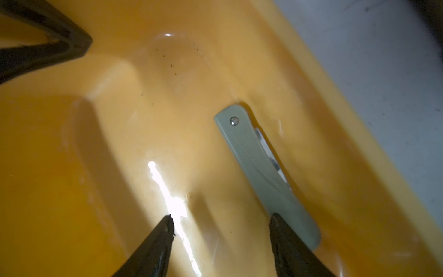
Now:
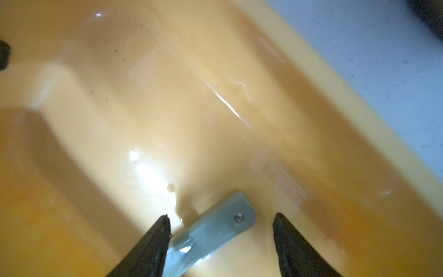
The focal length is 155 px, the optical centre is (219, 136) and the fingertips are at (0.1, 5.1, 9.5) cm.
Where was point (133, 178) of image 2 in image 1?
[156, 175]
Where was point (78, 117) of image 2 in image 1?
[123, 113]
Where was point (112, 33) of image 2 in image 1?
[172, 51]
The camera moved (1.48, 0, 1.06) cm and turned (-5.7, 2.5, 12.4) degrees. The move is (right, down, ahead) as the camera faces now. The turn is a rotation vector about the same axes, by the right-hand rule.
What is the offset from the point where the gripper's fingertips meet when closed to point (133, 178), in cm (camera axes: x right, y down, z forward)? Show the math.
In image 1: (156, 175)
Lens distortion: small
With the camera's turn undone = (156, 175) rotated by (5.7, -2.5, -12.4) degrees = (158, 173)
Parallax in x = 158 - 133 = 25 px
Pixels from centre = 158 - 219 = -61 px
Depth = (focal length × move right - pixels from centre × move ahead) / parallax = (155 × 1.48 - (-61) × 1.06) / 25 = (229.4 - (-64.66)) / 25 = 294.06 / 25 = 11.8 cm
Right of the camera ≈ -6.5 cm
Down from the camera ≈ 3.0 cm
From the fingertips = (right, down, depth) - fingertips = (-6.5, 3.0, 11.8) - (0.1, 5.1, 9.5) = (-6.6, -2.1, 2.3) cm
Between the fingers? no
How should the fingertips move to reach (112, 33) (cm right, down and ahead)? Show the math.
In image 1: (172, 51)
Lens distortion: small, but non-square pixels can throw off triangulation
Depth by eye ≈ 10.3 cm
Right of the camera ≈ -7.1 cm
Down from the camera ≈ -6.3 cm
From the fingertips = (right, down, depth) - fingertips = (-7.1, -6.3, 10.3) - (0.1, 5.1, 9.5) = (-7.2, -11.4, 0.8) cm
Between the fingers? no
